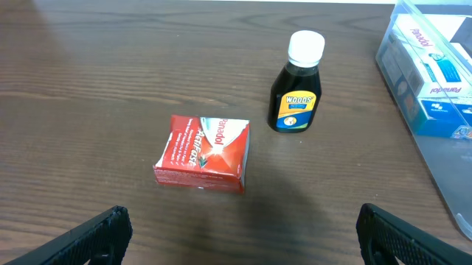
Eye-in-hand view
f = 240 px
Q1. From the gripper's fingertips, is the red carton located at (x=202, y=161) farther than 5 cm away in a straight line?
A1. yes

Q2. What direction should the gripper shift laterally to get farther from the bottle?
A2. left

Q3. To get the red carton located at (x=202, y=161) to the bottle, which way does it have to go in the frame: down or up?
A3. up

